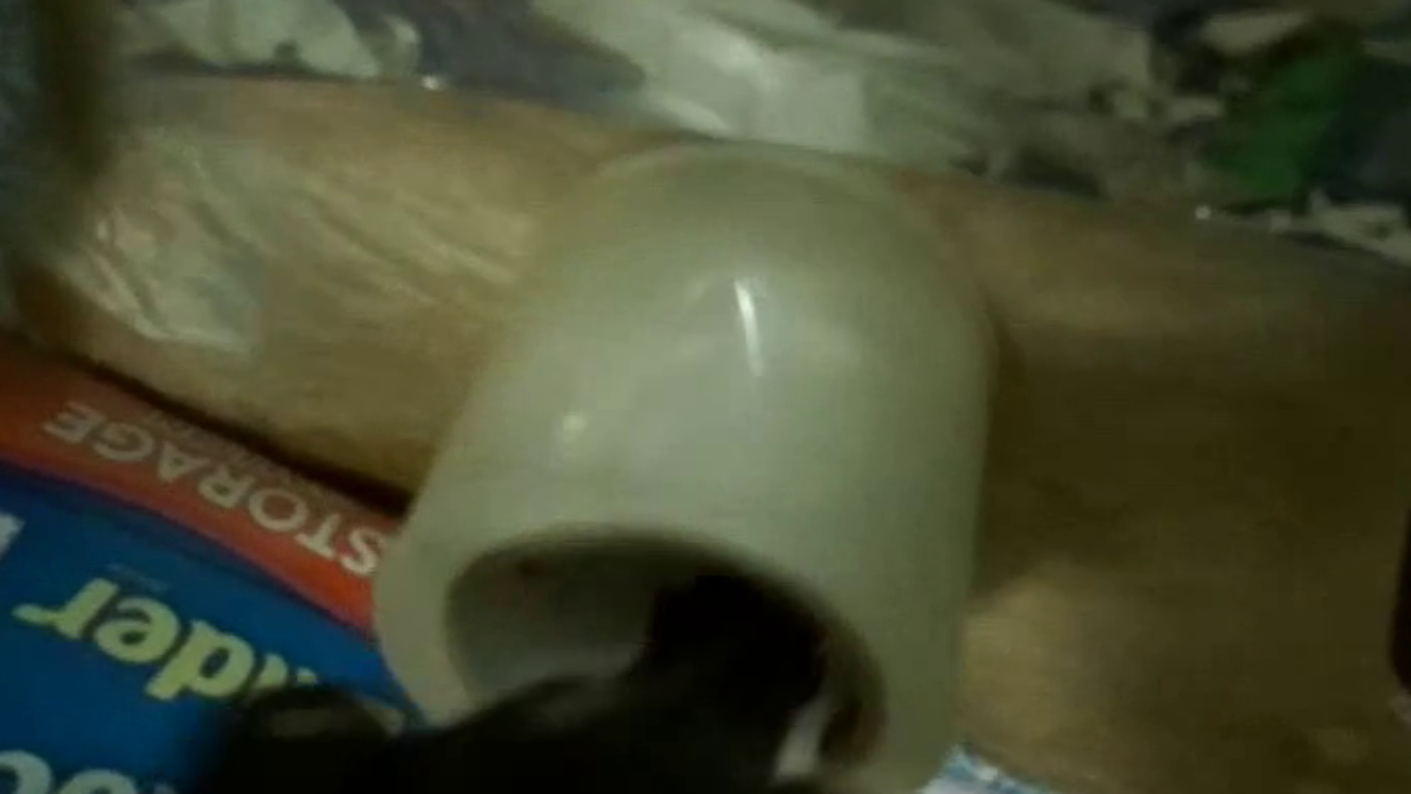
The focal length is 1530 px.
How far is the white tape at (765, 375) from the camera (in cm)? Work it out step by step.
Actual span ≈ 5.0 cm
Edge pixels: (463, 406), (976, 509)
Apparent span = √((976 - 463)² + (509 - 406)²) = 523 px
Distance = focal length · actual span / apparent span = 1530 · 5.0 / 523 = 14.6 cm
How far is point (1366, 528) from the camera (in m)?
0.183
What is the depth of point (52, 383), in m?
0.197
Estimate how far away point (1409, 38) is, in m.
0.109
